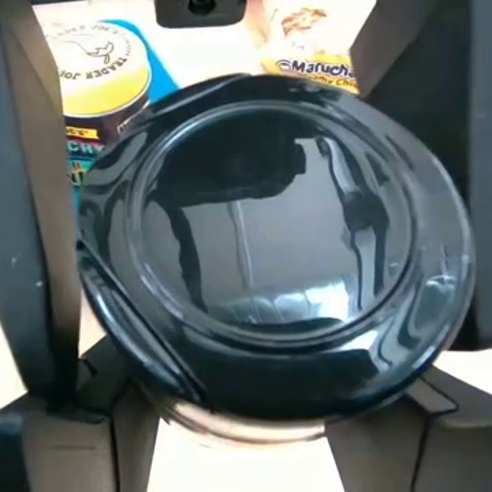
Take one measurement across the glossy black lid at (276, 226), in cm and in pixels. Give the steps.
True size: about 4.3 cm
Edge pixels: (276, 77), (276, 418)
Size in pixels = 418 - 77 = 341 px
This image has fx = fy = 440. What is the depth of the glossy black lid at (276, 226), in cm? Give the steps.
Depth = focal length * true size / size in pixels = 440 * 4.3 / 341 = 5.5 cm
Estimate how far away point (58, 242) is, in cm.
6.5
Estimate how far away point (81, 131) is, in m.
0.186
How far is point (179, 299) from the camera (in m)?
0.059
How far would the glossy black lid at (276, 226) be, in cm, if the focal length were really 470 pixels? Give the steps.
Depth = focal length * true size / size in pixels = 470 * 4.3 / 341 = 5.9 cm
